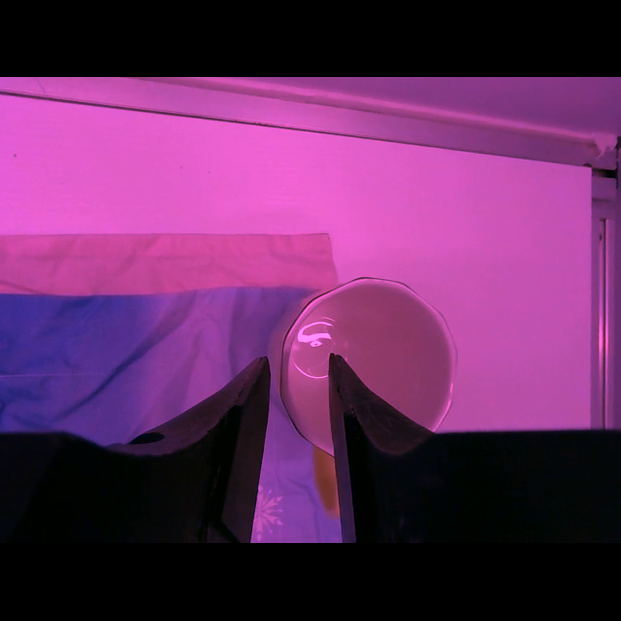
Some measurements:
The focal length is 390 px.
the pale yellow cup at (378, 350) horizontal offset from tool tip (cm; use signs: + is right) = +4.7
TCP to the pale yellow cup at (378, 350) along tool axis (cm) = 5.4
